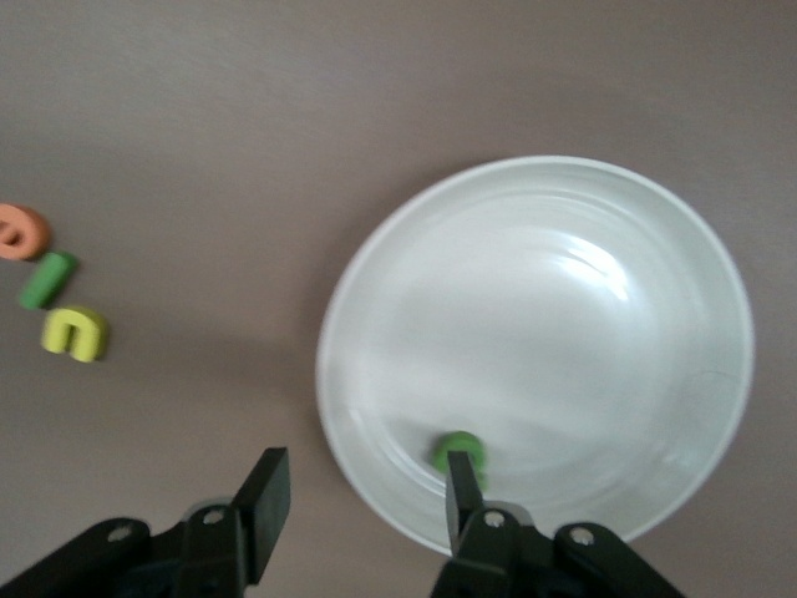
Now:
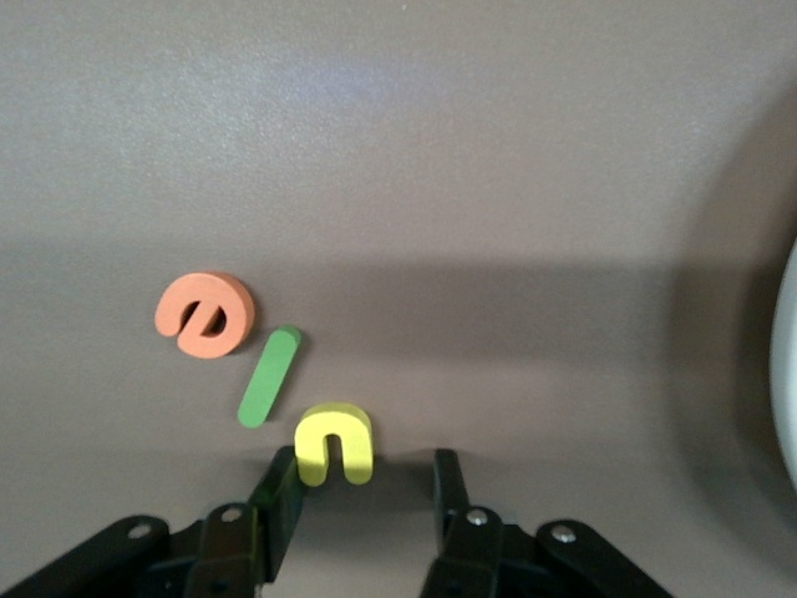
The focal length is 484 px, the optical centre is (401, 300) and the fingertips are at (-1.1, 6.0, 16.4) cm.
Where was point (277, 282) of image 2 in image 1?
[69, 222]
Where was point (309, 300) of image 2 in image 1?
[89, 240]
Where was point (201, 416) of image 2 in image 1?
out of view
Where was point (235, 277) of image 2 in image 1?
[36, 212]
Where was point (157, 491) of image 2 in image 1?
out of view
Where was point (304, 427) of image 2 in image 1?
[56, 315]
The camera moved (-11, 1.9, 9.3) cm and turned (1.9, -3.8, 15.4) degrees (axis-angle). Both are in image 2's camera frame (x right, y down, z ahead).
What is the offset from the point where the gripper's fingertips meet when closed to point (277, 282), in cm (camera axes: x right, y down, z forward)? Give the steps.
In image 1: (69, 222)
Lens distortion: small
Without the rotation = (69, 222) rotated by (-1.9, 3.8, -15.4) degrees = (108, 324)
Disparity in x = 108 - 277 = -169 px
Pixels from centre = 108 - 401 = -293 px
Depth = (focal length * move right - pixels from centre * move ahead) / disparity = (484 * (-11) - (-293) * 9.3) / (-169) = (-5324 - (-2724.9)) / (-169) = -2599.1 / (-169) = 15.4 cm
Right of the camera = (x - centre x) * depth / focal length = (277 - 401) * 15.4 / 484 = -3.9 cm
Down from the camera = (y - centre y) * depth / focal length = (282 - 300) * 15.4 / 484 = -0.6 cm
From the fingertips = (right, down, depth) - fingertips = (-3.9, -0.6, 15.4) - (-1.1, 6.0, 16.4) = (-2.8, -6.6, -1.0) cm
Between the fingers? no
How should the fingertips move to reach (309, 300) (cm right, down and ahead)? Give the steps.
In image 1: (89, 240)
Lens distortion: small
Without the rotation = (89, 240) rotated by (-1.9, 3.8, -15.4) degrees = (130, 335)
Disparity in x = 130 - 309 = -179 px
Pixels from centre = 130 - 401 = -271 px
Depth = (focal length * move right - pixels from centre * move ahead) / disparity = (484 * (-11) - (-271) * 9.3) / (-179) = (-5324 - (-2520.3)) / (-179) = -2803.7 / (-179) = 15.7 cm
Right of the camera = (x - centre x) * depth / focal length = (309 - 401) * 15.7 / 484 = -3.0 cm
Down from the camera = (y - centre y) * depth / focal length = (300 - 300) * 15.7 / 484 = 0.0 cm
From the fingertips = (right, down, depth) - fingertips = (-3.0, 0.0, 15.7) - (-1.1, 6.0, 16.4) = (-1.9, -6.0, -0.7) cm
Between the fingers? no
